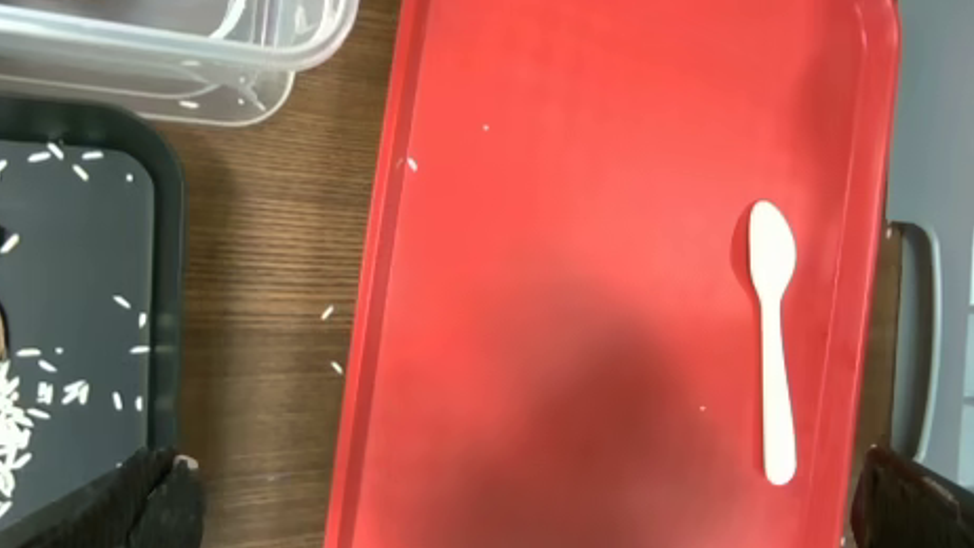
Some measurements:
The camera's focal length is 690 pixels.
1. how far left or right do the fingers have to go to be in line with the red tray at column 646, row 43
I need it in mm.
right 58 millimeters
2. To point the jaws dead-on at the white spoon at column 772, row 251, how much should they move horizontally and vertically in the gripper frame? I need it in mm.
right 133 millimeters, down 96 millimeters
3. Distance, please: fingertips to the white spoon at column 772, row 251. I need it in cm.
30.9 centimeters
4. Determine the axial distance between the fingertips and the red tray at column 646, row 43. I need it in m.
0.276 meters
